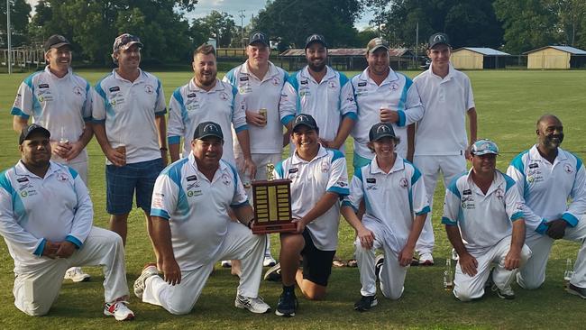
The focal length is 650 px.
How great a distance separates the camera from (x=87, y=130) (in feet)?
20.7

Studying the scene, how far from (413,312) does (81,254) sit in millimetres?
2726

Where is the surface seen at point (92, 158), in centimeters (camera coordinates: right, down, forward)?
(-421, -14, 1371)

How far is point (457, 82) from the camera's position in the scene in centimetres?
705

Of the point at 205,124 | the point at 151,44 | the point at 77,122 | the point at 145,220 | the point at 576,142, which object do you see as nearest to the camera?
the point at 205,124

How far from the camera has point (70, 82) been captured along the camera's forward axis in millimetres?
6242

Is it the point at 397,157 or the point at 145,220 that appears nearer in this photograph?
the point at 397,157

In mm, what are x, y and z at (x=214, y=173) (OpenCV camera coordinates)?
(-652, 71, 5402)

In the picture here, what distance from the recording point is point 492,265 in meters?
6.26

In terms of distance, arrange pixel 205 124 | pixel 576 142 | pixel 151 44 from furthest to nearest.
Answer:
1. pixel 151 44
2. pixel 576 142
3. pixel 205 124

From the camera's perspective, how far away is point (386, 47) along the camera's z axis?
6660 mm

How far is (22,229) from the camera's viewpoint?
16.6 ft

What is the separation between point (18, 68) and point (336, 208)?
214 ft

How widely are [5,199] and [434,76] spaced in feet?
14.5

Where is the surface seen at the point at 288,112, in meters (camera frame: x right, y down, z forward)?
(-0.05, -0.53, 6.57)

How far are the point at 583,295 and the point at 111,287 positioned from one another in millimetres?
3979

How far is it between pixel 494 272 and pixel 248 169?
2561 mm

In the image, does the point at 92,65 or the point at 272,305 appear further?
the point at 92,65

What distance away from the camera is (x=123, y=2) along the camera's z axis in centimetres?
7825

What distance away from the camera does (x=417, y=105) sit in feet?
22.6

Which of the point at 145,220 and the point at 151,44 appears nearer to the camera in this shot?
the point at 145,220

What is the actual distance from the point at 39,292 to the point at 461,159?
4408 millimetres

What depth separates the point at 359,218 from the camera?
6012 millimetres
